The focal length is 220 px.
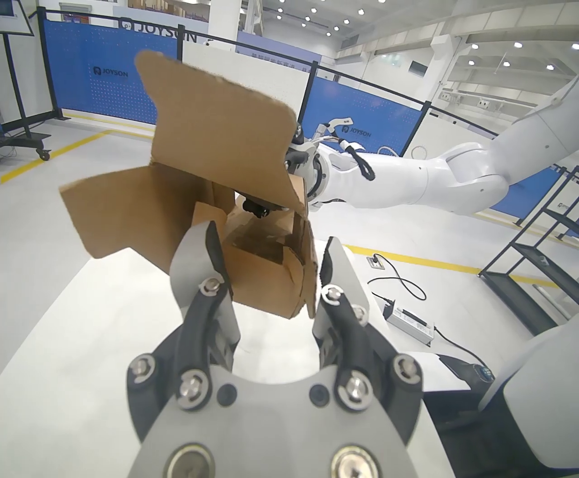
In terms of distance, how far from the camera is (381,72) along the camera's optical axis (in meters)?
4.701

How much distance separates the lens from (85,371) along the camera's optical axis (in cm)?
25.2

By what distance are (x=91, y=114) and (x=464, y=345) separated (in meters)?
4.298

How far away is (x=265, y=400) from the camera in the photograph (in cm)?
5.7

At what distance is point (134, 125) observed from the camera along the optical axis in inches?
104.04

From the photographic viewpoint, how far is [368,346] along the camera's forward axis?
0.067m

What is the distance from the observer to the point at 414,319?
4.040 ft

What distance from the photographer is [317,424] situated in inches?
2.03

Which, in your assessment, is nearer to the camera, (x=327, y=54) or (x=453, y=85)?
(x=453, y=85)

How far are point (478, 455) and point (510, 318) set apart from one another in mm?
1642

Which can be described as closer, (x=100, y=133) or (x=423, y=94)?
(x=100, y=133)

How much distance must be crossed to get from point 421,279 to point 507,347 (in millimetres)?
668

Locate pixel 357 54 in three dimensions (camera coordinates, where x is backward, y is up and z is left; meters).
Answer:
(-5.188, 4.760, -2.044)

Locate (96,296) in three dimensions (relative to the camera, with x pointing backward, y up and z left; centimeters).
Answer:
(-33.0, -8.5, 28.6)

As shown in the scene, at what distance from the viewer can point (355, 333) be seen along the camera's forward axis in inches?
2.79

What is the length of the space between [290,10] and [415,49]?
312.1cm

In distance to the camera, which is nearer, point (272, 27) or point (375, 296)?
point (375, 296)

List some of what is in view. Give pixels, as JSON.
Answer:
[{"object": "carton", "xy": [218, 191]}]
